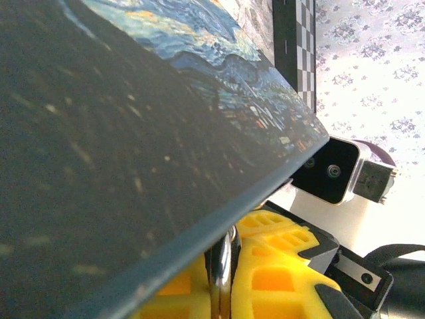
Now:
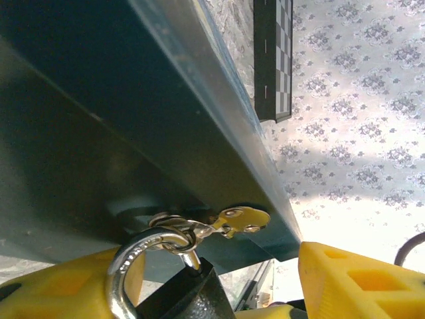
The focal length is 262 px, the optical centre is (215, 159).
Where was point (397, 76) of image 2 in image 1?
out of view
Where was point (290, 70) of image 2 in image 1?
[314, 67]
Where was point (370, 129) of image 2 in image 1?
[403, 123]
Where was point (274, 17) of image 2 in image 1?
[294, 17]
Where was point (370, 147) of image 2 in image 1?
[403, 143]
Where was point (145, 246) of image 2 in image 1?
moved
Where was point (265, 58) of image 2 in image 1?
[286, 59]
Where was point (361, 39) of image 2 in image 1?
[391, 28]
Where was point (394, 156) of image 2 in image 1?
out of view
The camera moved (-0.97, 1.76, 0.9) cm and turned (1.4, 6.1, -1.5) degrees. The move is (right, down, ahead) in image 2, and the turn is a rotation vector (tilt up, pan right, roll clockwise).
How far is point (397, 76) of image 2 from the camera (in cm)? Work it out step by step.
In image 1: out of view, so can't triangulate
Depth by eye ≈ 60.2 cm
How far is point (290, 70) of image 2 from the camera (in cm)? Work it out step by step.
In image 1: (314, 67)
Lens distortion: small
Corrected for the turn = (314, 67) rotated by (-1.4, -6.1, 1.5) degrees = (285, 79)
Disparity in y = 79 - 70 = 9 px, too small to triangulate
Depth by eye ≈ 60.5 cm
